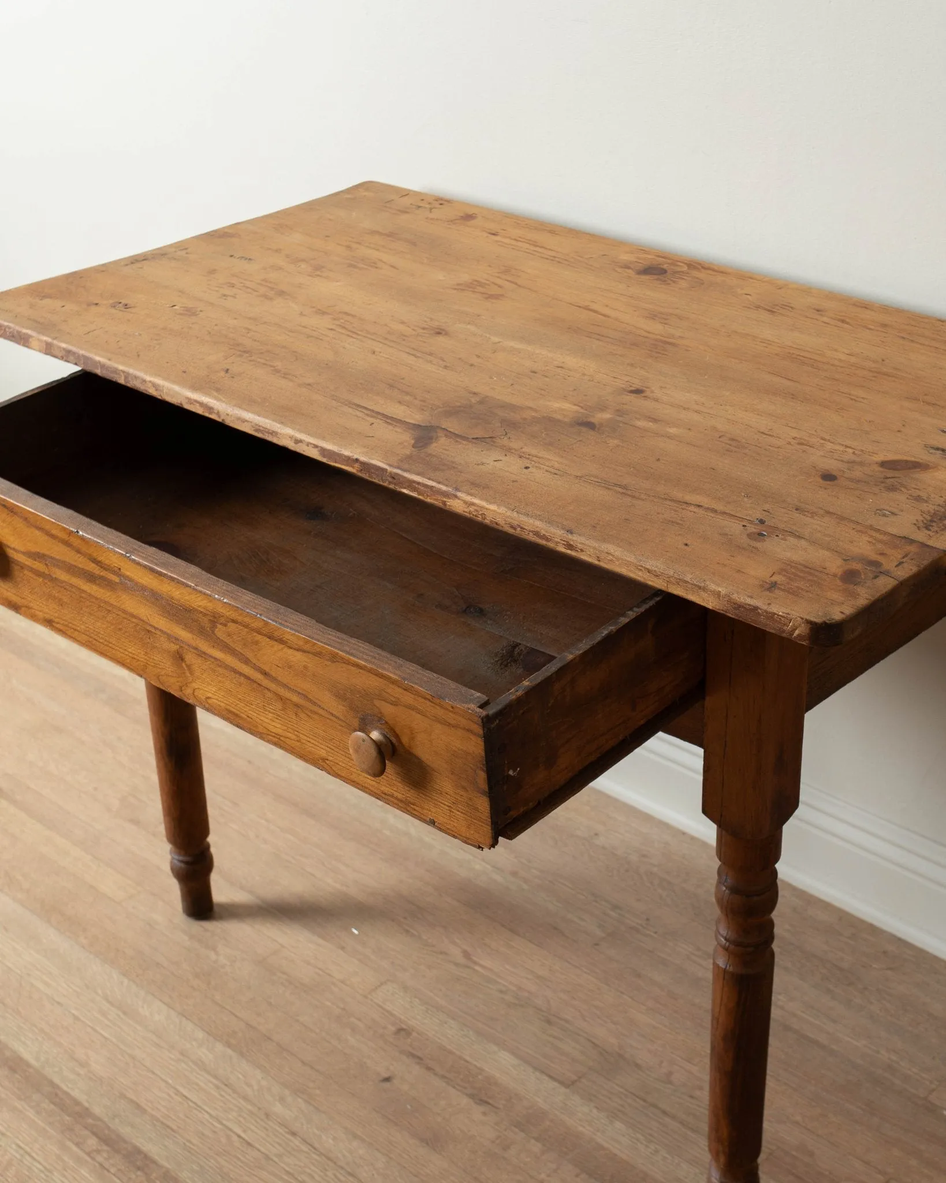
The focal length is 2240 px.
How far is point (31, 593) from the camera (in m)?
1.949
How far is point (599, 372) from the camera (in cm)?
194.7
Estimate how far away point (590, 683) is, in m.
1.693
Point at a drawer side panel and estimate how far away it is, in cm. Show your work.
Location: (590, 702)
Edges: (491, 784), (704, 609)
Span in the image = √((704 − 491)² + (784 − 609)²) = 276 px
Real span ≈ 21.0 cm
Distance = focal length × real span ÷ span in the image = 2240 × 21.0 ÷ 276 = 170.4 cm
